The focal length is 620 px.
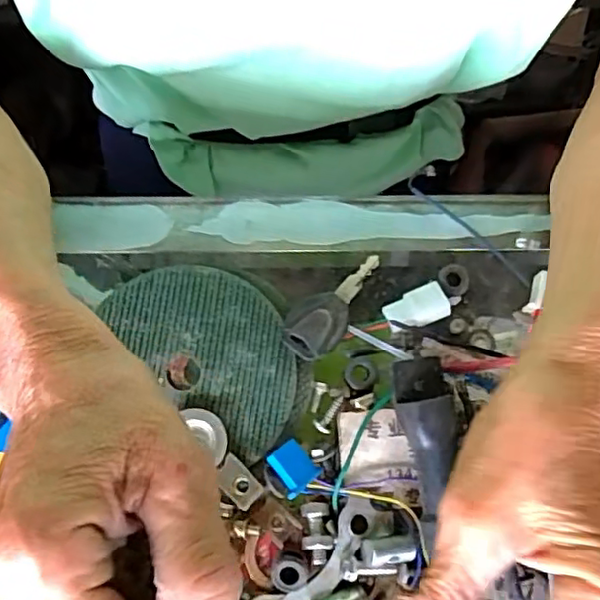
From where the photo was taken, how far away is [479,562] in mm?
199

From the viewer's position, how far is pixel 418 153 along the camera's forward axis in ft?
1.52

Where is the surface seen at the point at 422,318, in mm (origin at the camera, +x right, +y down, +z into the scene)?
(58, 9, 296)

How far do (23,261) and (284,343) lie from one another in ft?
0.40

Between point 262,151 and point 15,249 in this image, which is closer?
point 15,249

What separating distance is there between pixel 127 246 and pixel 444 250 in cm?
16.3

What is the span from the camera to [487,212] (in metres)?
0.32

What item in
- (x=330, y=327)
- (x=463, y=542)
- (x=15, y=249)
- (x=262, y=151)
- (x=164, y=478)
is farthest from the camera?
(x=262, y=151)

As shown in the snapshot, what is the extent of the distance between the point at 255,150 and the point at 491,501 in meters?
0.30

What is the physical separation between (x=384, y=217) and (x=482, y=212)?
0.167 ft

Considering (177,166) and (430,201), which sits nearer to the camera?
(430,201)

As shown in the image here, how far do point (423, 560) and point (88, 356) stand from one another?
0.17 meters

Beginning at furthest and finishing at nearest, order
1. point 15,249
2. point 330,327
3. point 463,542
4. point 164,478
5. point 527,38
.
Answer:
point 527,38 → point 330,327 → point 15,249 → point 463,542 → point 164,478

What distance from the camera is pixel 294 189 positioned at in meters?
0.45

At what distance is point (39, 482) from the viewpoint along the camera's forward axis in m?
0.17

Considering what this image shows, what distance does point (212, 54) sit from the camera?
1.082ft

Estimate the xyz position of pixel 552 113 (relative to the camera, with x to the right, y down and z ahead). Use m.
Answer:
(0.492, -0.363, 1.204)

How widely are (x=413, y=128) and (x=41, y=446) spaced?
36.2 cm

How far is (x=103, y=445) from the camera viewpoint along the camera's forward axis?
7.01 inches

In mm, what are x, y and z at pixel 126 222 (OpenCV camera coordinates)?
(-90, -40, 321)

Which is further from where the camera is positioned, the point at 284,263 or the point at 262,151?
the point at 262,151

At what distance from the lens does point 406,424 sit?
27.5 cm

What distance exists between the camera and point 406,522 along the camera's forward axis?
28.0cm
